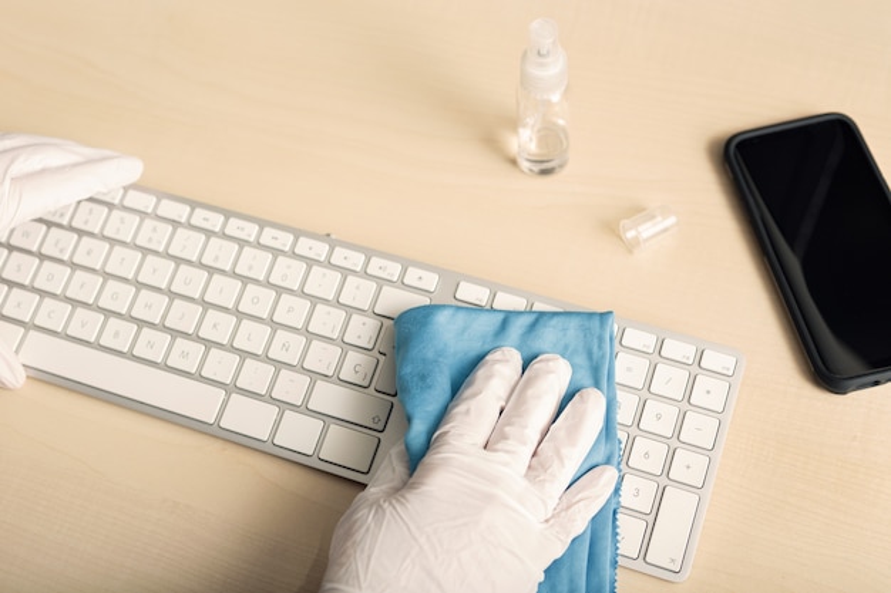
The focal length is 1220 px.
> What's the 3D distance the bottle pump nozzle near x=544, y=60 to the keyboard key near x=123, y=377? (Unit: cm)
I get 28.5 cm.
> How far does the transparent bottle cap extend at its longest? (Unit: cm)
close to 3.2 cm
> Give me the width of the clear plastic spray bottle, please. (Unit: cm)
About 2.8 cm.
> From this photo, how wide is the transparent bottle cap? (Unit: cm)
Probably around 1.7 cm.
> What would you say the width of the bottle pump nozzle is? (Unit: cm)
Around 2.3 cm, I'd say.
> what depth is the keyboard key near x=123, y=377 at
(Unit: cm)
About 67.0 cm from the camera.
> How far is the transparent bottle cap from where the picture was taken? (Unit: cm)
68.4 cm, roughly.
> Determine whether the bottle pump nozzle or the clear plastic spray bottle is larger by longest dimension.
Going with the clear plastic spray bottle.
